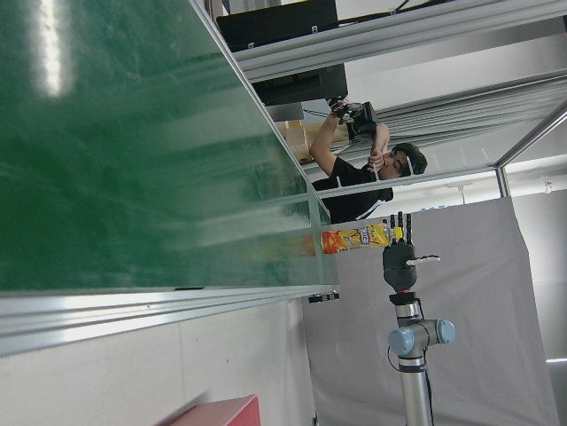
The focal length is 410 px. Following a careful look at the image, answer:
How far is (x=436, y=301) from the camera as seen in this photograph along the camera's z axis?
163.8 cm

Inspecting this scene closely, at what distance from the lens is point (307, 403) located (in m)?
1.59

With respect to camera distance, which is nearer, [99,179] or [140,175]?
[99,179]

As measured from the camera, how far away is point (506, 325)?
1.57 m

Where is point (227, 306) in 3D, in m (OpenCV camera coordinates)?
(-0.047, 0.077, 0.334)

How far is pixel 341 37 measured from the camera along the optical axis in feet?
2.08

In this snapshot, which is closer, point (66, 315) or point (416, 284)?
point (66, 315)

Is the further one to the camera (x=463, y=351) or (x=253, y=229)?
(x=463, y=351)

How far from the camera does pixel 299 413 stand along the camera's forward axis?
4.686ft

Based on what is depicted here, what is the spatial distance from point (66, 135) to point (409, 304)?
1.31 meters

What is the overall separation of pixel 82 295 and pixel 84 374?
1.130 ft

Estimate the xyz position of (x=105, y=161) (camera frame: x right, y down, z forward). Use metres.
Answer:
(-0.083, -0.024, 0.190)

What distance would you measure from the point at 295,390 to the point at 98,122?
1406 mm

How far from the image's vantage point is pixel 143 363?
0.56 m

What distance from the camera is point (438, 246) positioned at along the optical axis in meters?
1.68

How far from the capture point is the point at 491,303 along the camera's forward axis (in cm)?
159.3

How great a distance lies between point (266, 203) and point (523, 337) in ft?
4.79
